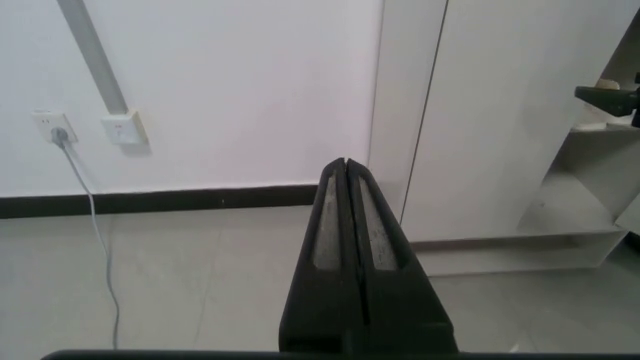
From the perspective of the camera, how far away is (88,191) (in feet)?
2.40

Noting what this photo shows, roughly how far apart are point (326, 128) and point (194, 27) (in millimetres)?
307

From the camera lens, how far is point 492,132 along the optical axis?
44.3 cm

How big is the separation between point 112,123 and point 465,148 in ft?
2.07

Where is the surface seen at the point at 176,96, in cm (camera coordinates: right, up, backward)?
(-27.3, 16.8, -62.6)

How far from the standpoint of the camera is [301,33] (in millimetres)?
576

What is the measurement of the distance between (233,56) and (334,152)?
284 millimetres

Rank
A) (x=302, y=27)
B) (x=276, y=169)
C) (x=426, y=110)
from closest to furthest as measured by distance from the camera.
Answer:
(x=426, y=110)
(x=302, y=27)
(x=276, y=169)

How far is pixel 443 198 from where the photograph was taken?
1.685 ft

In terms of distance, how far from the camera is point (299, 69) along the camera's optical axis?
24.07 inches

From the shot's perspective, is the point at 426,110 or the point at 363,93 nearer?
the point at 426,110

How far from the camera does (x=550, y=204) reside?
2.132 feet

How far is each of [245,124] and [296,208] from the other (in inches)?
9.57

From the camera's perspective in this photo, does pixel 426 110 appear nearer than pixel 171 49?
Yes

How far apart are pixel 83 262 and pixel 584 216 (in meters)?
1.04

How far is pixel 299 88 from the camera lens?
634 mm

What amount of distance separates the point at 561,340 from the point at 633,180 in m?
0.32

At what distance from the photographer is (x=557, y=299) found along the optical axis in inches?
25.46

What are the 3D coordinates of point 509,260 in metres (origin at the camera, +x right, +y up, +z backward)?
(0.408, -0.165, -0.685)

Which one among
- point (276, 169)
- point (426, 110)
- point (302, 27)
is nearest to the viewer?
point (426, 110)

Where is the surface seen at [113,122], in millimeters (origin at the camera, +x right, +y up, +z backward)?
(-395, 117, -624)

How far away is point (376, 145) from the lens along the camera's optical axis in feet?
2.14

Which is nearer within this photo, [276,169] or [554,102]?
[554,102]
